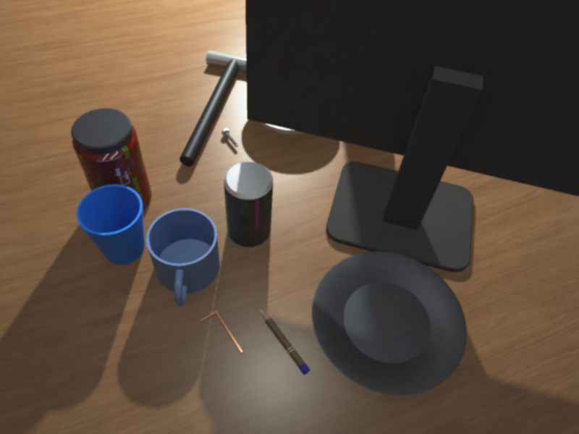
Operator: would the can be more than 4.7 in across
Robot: No.
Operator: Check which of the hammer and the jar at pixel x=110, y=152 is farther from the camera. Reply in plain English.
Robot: The hammer is deeper.
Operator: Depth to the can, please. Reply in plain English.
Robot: I'd say 25.7 in.
